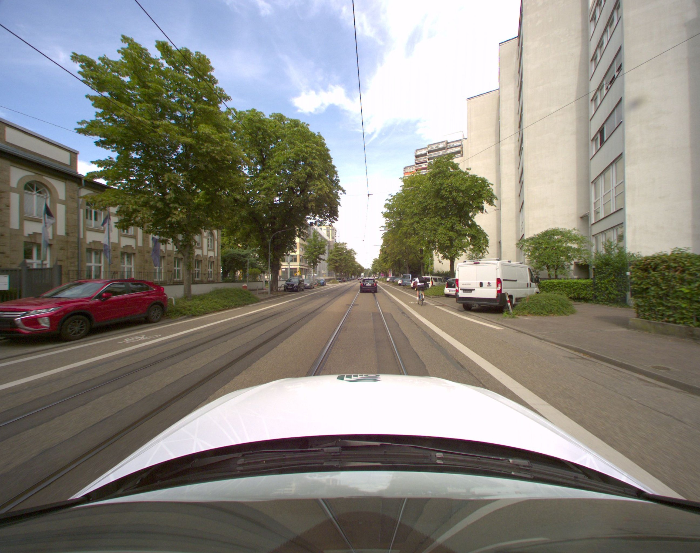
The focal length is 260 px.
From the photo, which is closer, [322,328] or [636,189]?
[322,328]

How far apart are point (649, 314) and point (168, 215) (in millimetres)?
17564

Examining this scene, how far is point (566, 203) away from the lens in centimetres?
2036

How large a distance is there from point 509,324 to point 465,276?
3625mm

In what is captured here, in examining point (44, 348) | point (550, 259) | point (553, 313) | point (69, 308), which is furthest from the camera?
point (550, 259)

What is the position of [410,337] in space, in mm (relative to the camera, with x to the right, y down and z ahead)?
(1400, 1542, 6568)

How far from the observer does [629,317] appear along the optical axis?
7.18m

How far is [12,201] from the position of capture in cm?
1392

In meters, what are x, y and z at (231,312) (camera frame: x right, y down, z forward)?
(-5.89, 1.77, 12.49)

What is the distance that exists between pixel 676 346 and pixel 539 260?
1434 cm

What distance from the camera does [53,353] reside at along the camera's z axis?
5742 mm

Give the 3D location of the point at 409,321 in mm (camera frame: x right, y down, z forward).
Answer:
(1913, 1610, 9216)

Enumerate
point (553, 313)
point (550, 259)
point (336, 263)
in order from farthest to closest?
point (336, 263)
point (550, 259)
point (553, 313)

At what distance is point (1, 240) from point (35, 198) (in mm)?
3070

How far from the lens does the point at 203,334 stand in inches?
283

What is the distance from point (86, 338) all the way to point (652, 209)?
23.6 meters

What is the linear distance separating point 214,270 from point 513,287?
1264 inches

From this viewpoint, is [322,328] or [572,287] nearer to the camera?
[322,328]

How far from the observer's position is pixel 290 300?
58.1 feet

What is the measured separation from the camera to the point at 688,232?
12459 mm

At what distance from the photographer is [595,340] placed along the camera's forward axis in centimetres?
607

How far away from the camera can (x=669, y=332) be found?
626 cm

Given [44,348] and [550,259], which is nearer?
[44,348]
